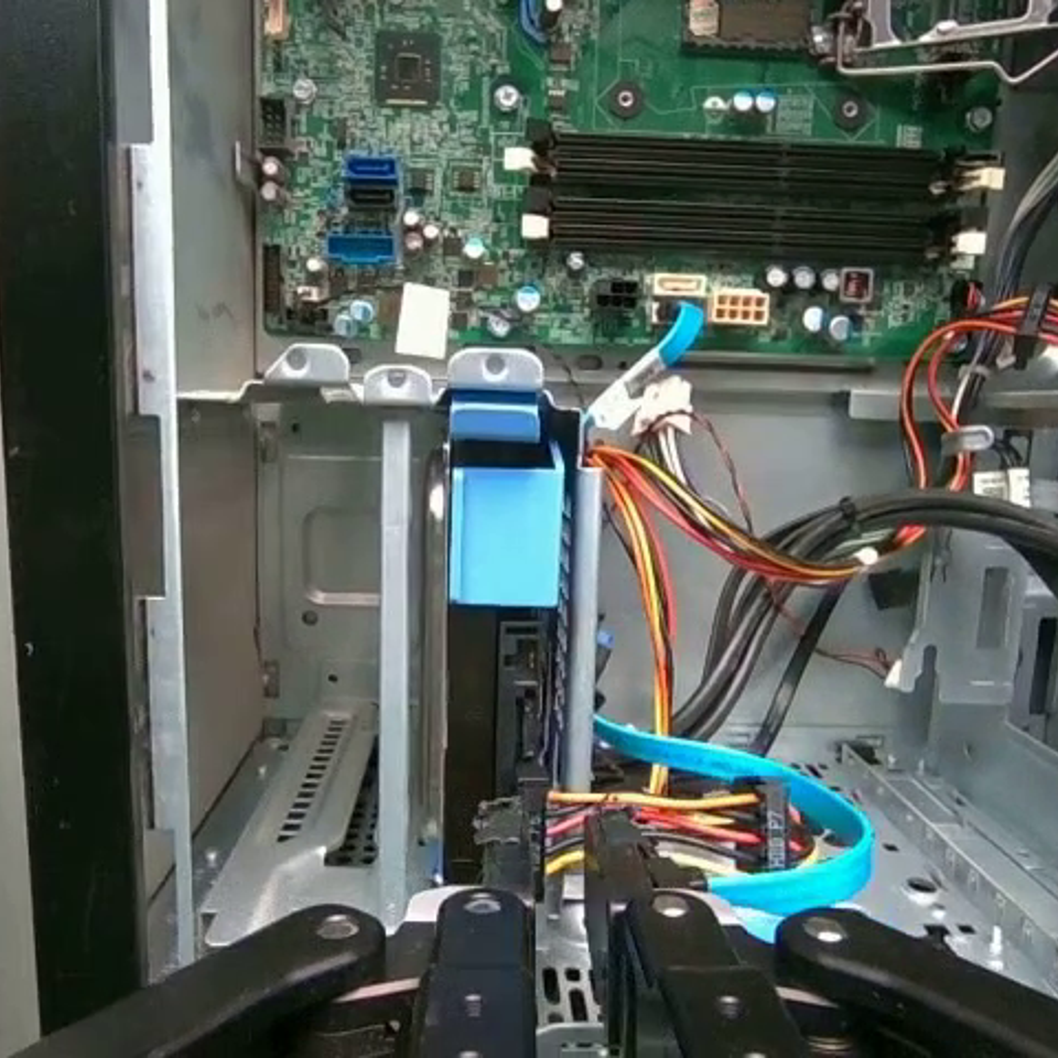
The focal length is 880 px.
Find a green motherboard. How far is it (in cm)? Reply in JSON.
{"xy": [571, 166], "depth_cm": 28.3}
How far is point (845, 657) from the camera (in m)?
0.331
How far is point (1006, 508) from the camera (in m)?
0.238
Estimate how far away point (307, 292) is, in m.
0.288
